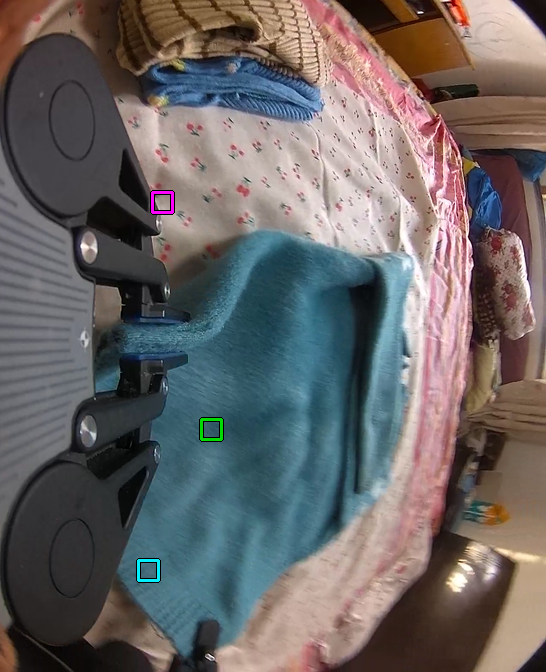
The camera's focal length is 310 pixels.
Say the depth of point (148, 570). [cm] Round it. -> Around 21 centimetres.
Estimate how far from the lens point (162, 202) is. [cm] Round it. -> Around 21 centimetres.
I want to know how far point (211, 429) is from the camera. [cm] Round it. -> Around 25 centimetres.
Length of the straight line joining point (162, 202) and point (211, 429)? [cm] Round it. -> Around 18 centimetres.
